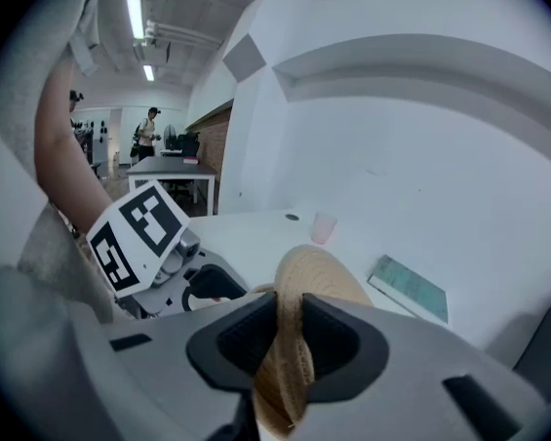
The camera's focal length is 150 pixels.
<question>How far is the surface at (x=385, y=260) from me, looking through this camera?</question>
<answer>Maybe 40.8 centimeters.</answer>
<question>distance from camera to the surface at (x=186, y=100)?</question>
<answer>Depth: 386.0 centimeters.</answer>
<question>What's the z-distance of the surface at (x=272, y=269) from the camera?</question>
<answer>I'd say 35.7 centimeters.</answer>
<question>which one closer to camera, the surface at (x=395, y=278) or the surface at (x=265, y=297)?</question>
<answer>The surface at (x=265, y=297).</answer>
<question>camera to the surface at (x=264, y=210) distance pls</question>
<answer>102.5 centimeters from the camera.</answer>
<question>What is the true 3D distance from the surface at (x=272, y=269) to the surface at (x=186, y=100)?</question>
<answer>Roughly 635.0 centimeters.</answer>
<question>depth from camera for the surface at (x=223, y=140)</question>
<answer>About 164.4 centimeters from the camera.</answer>
